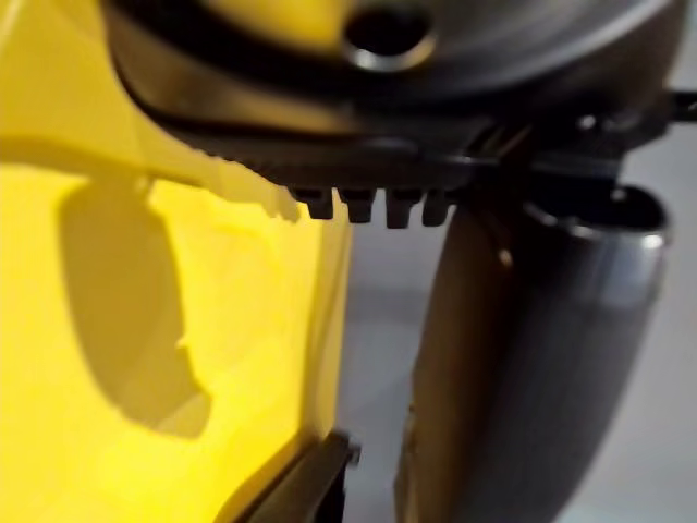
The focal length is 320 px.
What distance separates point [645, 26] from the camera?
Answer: 4.0 cm.
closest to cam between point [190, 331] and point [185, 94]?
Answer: Point [185, 94].
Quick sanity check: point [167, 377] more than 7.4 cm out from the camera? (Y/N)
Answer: Y.
